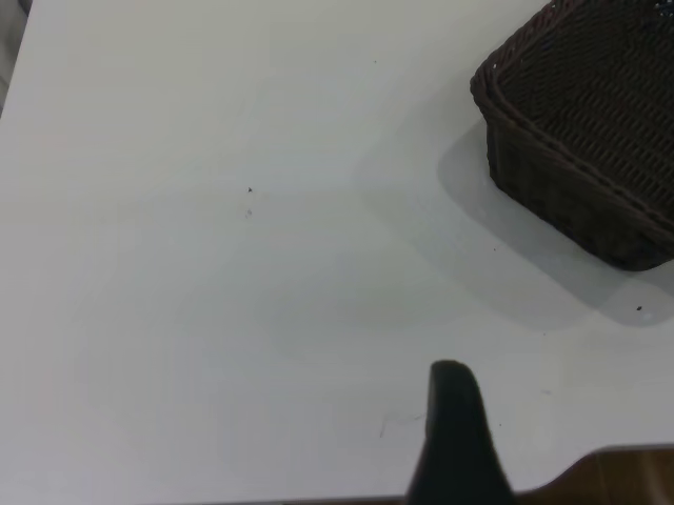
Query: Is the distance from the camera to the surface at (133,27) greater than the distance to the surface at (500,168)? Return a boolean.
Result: True
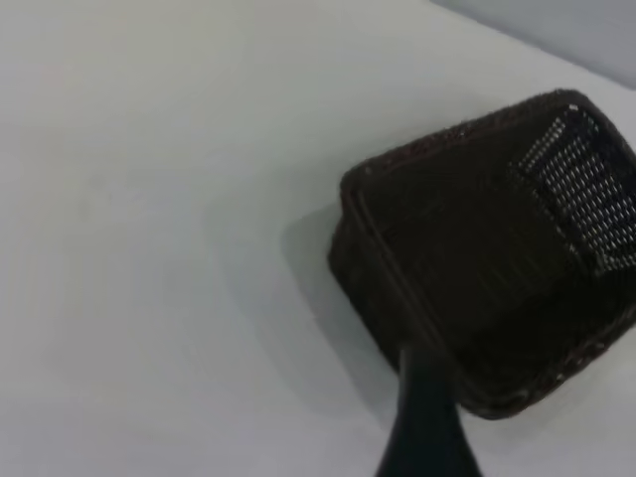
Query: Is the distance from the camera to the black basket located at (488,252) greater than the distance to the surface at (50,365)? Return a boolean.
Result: True
